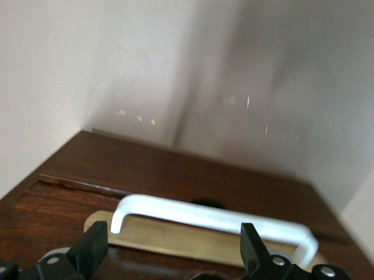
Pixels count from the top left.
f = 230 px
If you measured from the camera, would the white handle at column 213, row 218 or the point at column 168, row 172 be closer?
The white handle at column 213, row 218
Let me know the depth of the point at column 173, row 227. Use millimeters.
190 millimeters
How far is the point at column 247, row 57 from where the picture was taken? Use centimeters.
26.6 centimeters
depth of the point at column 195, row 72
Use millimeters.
273 millimeters
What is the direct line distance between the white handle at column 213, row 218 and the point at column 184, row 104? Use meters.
0.165 meters
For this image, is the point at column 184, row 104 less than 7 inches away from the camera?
No
